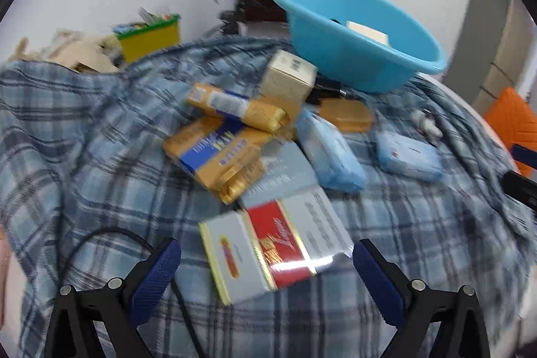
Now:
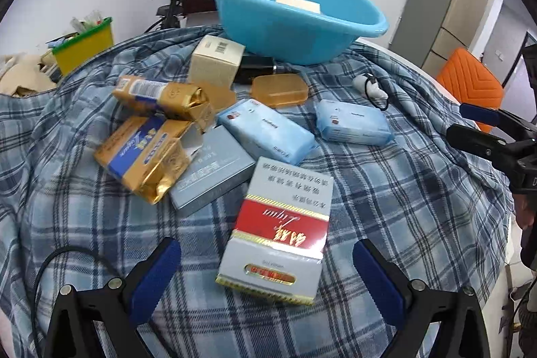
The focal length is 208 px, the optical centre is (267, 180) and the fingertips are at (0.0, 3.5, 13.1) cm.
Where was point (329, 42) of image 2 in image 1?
[392, 74]
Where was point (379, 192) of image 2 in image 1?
[423, 226]
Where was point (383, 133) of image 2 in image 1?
[435, 171]
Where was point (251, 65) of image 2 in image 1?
[321, 86]
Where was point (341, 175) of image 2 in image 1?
[392, 206]
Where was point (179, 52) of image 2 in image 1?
[252, 62]
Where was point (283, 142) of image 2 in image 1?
[348, 167]
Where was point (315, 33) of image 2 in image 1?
[381, 64]
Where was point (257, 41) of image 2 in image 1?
[325, 62]
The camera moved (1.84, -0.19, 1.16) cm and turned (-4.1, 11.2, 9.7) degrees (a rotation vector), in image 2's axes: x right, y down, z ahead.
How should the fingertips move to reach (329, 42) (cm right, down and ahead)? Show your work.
Same point in image 1: (392, 74)
Lens distortion: too large to triangulate
Estimated depth ≈ 22.1 cm
Right of the camera ≈ 8.1 cm
Down from the camera ≈ -18.0 cm
From the fingertips = (right, down, depth) − fingertips = (8.1, -18.0, 22.1) − (0.0, 3.5, 13.1) = (8.1, -21.5, 9.0) cm
Would closing now pinch that exact spot? no
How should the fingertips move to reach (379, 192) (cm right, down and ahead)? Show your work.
Same point in image 1: (423, 226)
Lens distortion: too large to triangulate
Estimated depth ≈ 16.9 cm
Right of the camera ≈ 10.2 cm
Down from the camera ≈ 1.1 cm
From the fingertips = (right, down, depth) − fingertips = (10.2, 1.1, 16.9) − (0.0, 3.5, 13.1) = (10.2, -2.4, 3.8) cm
Would closing now pinch that exact spot? no
